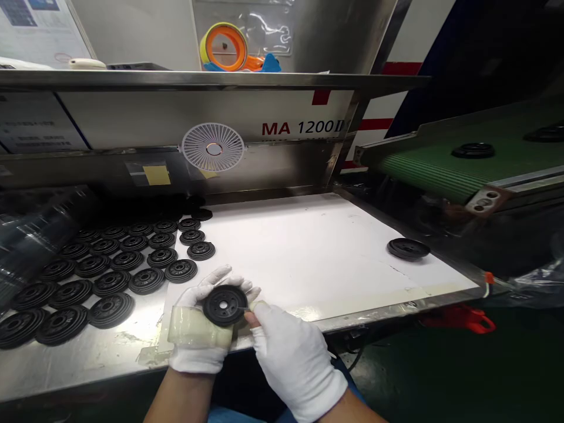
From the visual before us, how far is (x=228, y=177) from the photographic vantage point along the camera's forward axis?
62.5 centimetres

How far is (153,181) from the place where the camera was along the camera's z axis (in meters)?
0.533

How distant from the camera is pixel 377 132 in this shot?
877mm

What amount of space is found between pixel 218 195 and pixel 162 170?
0.260 metres

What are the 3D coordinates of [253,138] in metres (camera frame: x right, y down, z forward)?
(-0.101, -0.337, 0.632)

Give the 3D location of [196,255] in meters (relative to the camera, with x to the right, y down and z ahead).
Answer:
(-0.191, 0.129, 0.381)

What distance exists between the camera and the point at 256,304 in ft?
0.843

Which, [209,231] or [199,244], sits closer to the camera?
[199,244]

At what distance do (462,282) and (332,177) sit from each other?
0.519 meters

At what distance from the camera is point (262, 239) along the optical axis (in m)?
0.464

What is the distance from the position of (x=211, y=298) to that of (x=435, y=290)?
15.92 inches

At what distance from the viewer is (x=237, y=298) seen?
276mm

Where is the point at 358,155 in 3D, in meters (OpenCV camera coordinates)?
(0.230, -0.232, 0.632)

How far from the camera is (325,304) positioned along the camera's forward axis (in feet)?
1.116

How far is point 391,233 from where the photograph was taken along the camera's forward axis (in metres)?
0.539

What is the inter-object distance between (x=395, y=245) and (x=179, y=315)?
1.522ft

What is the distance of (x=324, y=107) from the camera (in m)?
0.650

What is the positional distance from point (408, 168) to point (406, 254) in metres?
0.267

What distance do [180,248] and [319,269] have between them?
0.317m
